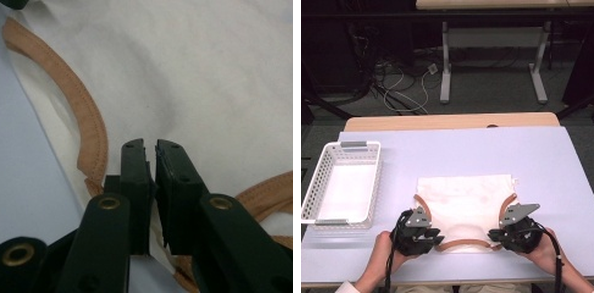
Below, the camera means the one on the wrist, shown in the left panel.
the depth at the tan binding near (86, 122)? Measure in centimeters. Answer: From where the picture was taken, the tan binding near (86, 122) is about 14.4 cm away.
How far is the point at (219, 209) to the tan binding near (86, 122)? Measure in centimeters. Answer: The 3D distance between the point at (219, 209) and the tan binding near (86, 122) comes to 9.4 cm.
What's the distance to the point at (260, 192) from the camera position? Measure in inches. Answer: Relative to the camera, the point at (260, 192) sits at a depth of 5.2 in.
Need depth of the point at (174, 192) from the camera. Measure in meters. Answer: The estimated depth of the point at (174, 192) from the camera is 0.077 m.
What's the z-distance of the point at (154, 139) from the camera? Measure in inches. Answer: From the lens, the point at (154, 139) is about 5.6 in away.
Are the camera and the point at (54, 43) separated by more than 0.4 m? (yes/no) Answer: no
